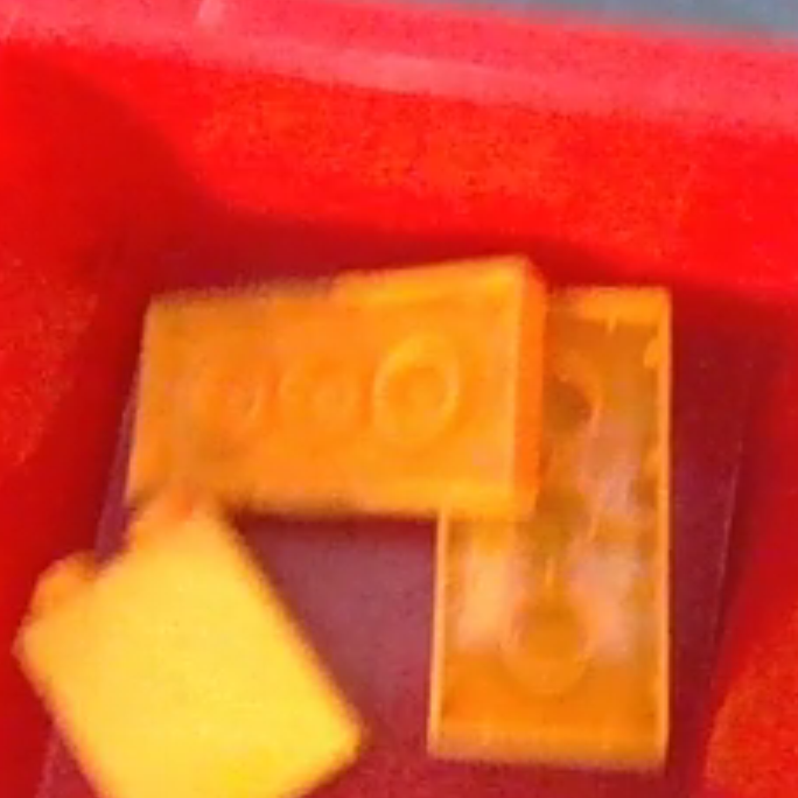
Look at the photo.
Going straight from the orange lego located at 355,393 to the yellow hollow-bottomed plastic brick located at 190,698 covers 0.047 m.
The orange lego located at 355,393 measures 0.033 m across.
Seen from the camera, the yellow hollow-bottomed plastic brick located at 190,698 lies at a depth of 0.179 m.
